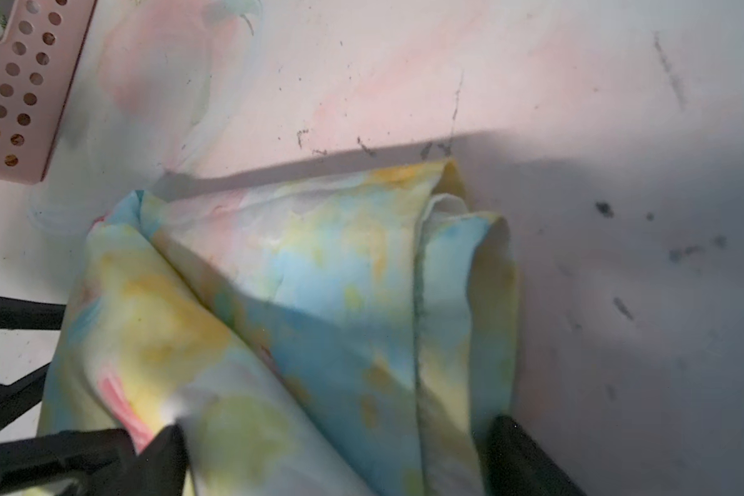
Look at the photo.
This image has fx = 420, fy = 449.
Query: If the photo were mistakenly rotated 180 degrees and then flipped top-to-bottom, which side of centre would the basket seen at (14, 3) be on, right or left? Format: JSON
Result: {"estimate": "right"}
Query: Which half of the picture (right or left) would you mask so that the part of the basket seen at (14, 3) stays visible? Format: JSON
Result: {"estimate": "right"}
